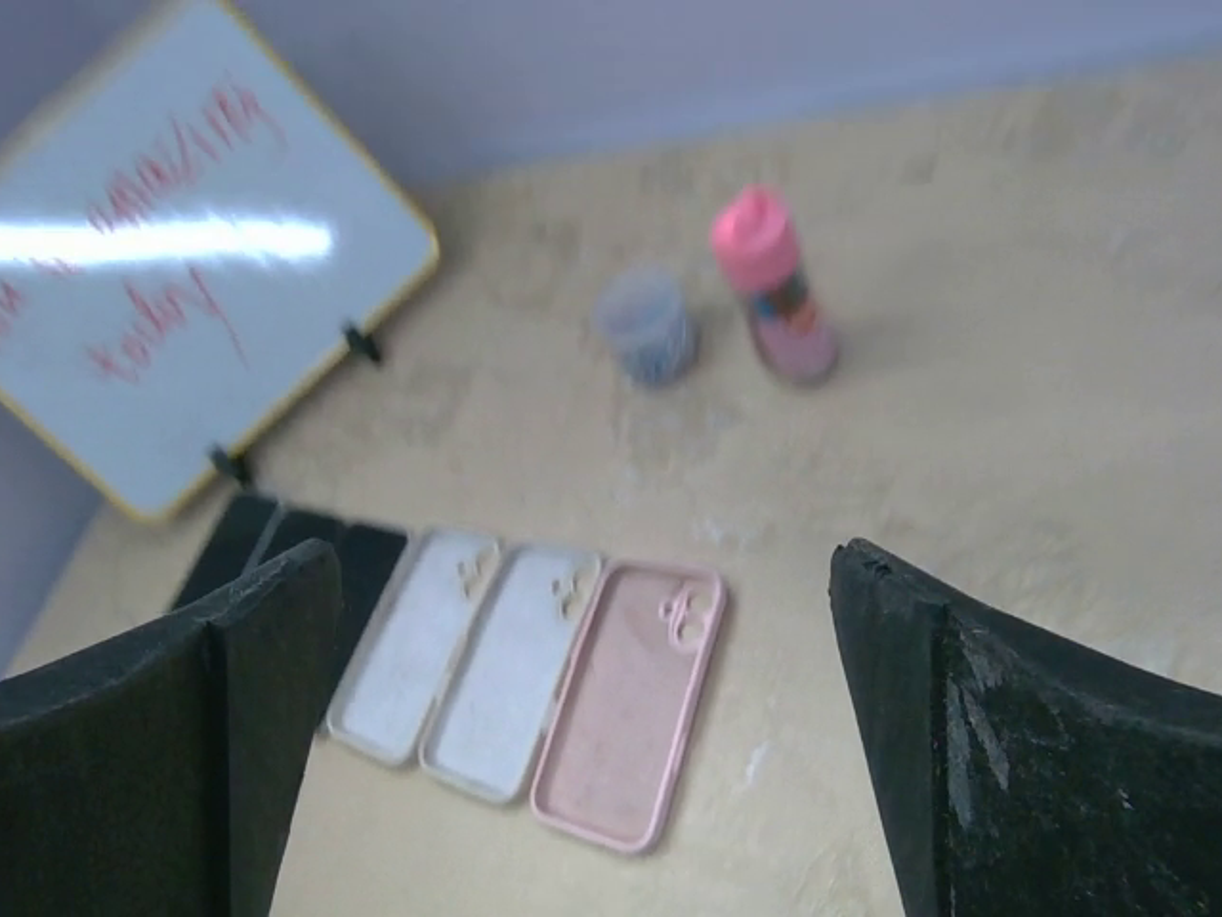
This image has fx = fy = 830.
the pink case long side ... 6 in
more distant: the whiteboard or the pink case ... the whiteboard
